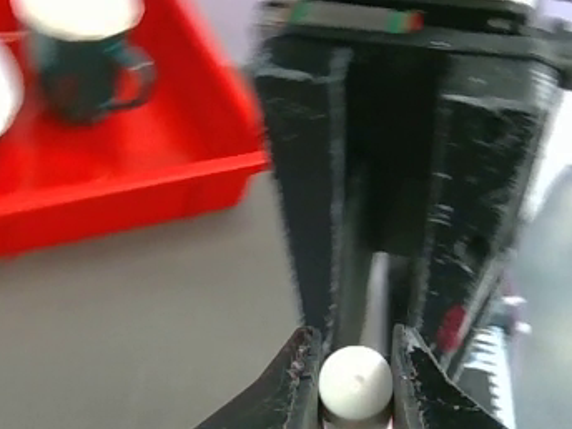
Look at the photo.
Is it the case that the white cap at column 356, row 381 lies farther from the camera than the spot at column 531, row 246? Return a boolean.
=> false
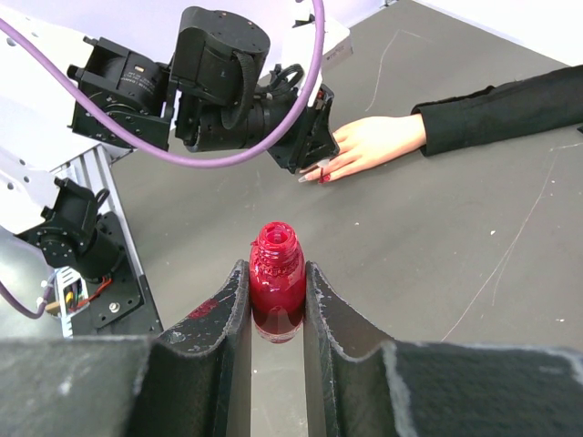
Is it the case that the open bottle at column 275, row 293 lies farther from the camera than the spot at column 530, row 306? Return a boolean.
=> false
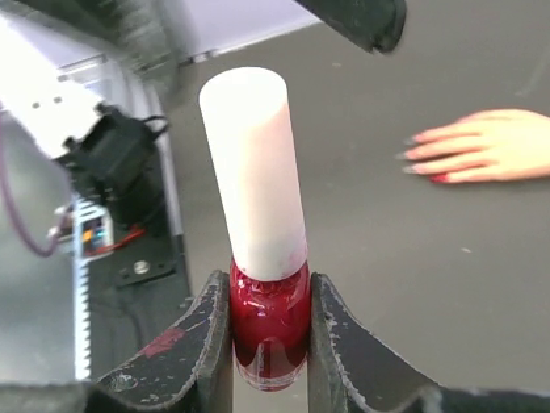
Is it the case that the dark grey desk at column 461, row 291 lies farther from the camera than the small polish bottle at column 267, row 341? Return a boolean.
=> true
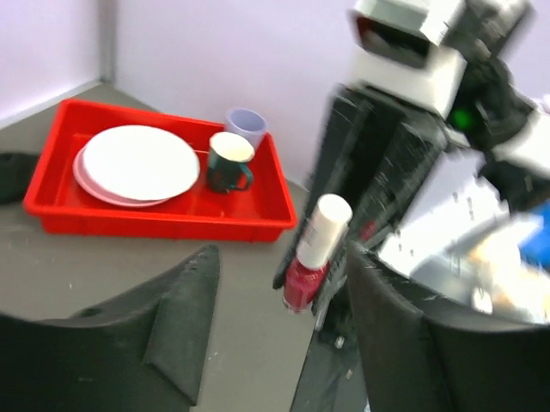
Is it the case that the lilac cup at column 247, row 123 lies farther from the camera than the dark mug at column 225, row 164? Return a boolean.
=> true
